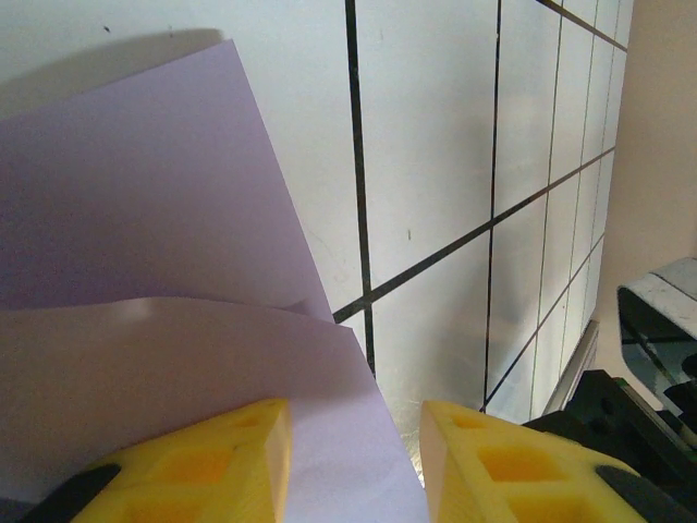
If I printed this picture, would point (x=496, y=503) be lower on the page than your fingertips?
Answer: Yes.
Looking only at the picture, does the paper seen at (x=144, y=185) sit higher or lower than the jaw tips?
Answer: Higher.
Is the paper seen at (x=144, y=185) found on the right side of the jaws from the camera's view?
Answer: No.
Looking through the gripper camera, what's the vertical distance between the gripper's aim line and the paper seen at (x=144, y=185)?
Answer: Up 2 inches.
